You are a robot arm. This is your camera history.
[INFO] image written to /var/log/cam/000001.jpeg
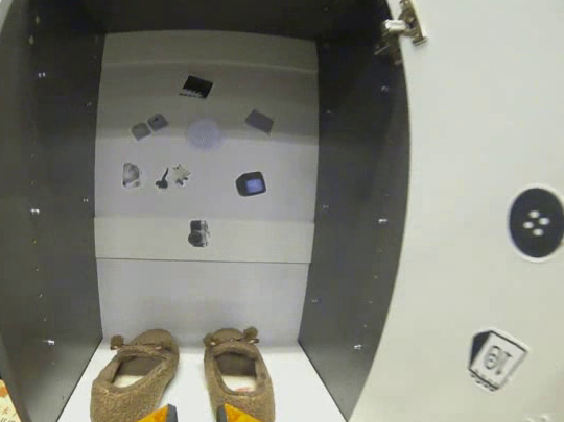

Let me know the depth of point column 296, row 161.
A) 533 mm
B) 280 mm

A

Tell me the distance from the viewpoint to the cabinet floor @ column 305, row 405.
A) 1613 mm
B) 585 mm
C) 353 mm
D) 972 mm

C

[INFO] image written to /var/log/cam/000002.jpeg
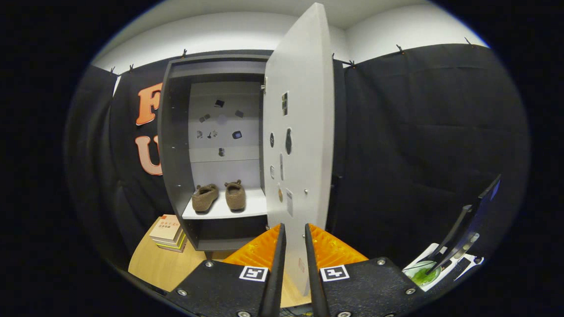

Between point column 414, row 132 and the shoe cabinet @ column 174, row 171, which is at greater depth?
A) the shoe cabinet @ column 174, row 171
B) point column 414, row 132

B

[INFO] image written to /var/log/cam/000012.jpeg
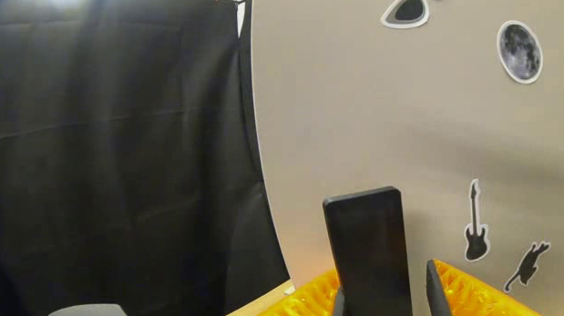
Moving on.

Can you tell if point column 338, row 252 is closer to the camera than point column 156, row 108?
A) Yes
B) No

A

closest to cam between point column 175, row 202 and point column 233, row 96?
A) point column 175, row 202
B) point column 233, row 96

A

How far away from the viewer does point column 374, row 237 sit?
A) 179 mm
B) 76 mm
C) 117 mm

C

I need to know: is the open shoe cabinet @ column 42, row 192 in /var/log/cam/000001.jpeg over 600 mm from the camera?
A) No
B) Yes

A

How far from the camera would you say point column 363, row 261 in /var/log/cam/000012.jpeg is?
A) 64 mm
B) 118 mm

B

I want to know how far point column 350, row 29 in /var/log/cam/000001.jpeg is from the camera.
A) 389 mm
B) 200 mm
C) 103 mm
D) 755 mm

A

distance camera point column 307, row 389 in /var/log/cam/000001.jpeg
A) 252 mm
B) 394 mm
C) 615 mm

B

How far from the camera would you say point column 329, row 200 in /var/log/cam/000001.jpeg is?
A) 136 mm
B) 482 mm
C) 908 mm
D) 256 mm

B

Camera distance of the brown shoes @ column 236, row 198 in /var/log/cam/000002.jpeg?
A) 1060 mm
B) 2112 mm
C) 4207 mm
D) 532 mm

D

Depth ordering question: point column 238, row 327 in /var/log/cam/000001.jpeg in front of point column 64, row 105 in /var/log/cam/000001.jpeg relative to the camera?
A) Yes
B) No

B

